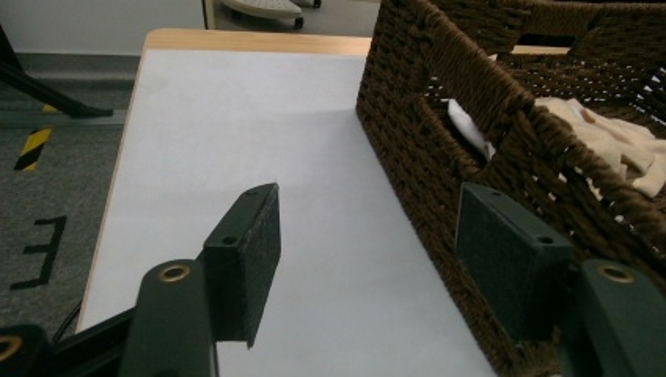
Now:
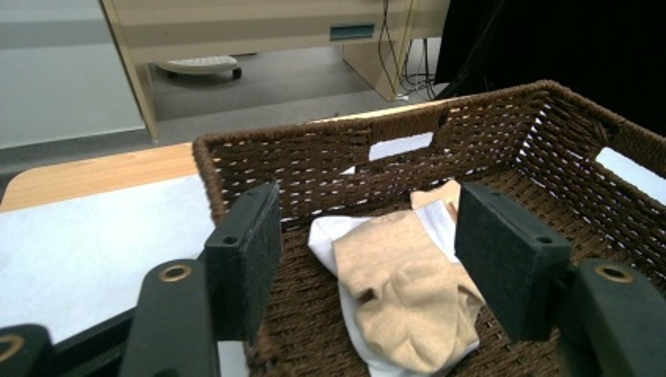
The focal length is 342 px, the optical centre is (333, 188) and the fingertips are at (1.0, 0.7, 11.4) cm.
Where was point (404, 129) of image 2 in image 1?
[557, 22]
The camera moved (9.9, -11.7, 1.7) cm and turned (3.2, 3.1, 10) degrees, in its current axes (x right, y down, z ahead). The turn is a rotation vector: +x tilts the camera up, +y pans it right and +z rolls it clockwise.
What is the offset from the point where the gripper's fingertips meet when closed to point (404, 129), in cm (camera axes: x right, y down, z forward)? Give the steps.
Match in image 1: (557, 22)
Lens distortion: small
Without the rotation = (557, 22) rotated by (-3.2, -3.1, -10) degrees = (498, 17)
Shift in y = 17 - 129 = -112 px
Pixels from centre = 17 - 188 = -171 px
Depth = (focal length * move down - pixels from centre * move ahead) / shift = (342 * (-11.7) - (-171) * 1.7) / (-112) = (-4001.4 - (-290.7)) / (-112) = -3710.7 / (-112) = 33.1 cm
Right of the camera = (x - centre x) * depth / focal length = (404 - 333) * 33.1 / 342 = 6.9 cm
Down from the camera = (y - centre y) * depth / focal length = (129 - 188) * 33.1 / 342 = -5.7 cm
Offset = (right, down, depth) - fingertips = (6.9, -5.7, 33.1) - (1.0, 0.7, 11.4) = (5.9, -6.4, 21.7) cm
Between the fingers? no
